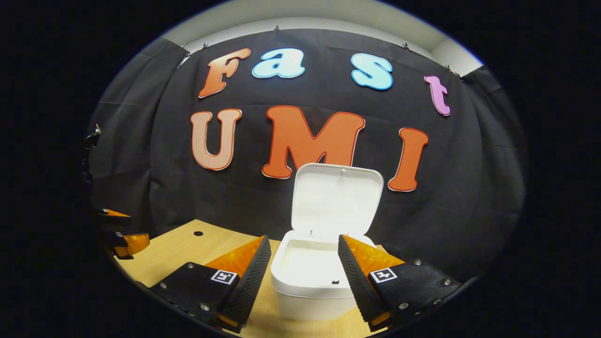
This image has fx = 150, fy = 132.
(1) How far into the scene is the white plastic bin at (307, 286), counting from the camera?
A. 14.8 cm B. 28.0 cm
Solution: A
(2) How far into the scene is point (408, 187), counting from the camera?
A. 49.5 cm B. 13.8 cm C. 32.4 cm D. 21.2 cm
Solution: A
(3) How far into the scene is point (285, 279), counting from the camera?
A. 25.6 cm B. 10.1 cm C. 6.3 cm D. 16.1 cm
Solution: D
(4) How far into the scene is point (400, 152), counting from the camera?
A. 30.7 cm B. 46.7 cm C. 108.4 cm D. 71.2 cm
Solution: B
(5) How far into the scene is point (355, 170), counting from the camera?
A. 60.2 cm B. 28.8 cm
Solution: B
(6) How far into the scene is point (373, 172), counting from the camera?
A. 7.0 cm B. 14.1 cm C. 28.3 cm
Solution: C
(7) Point (306, 126) is how far from the camera?
A. 82.3 cm B. 48.6 cm C. 28.7 cm D. 139.3 cm
Solution: B
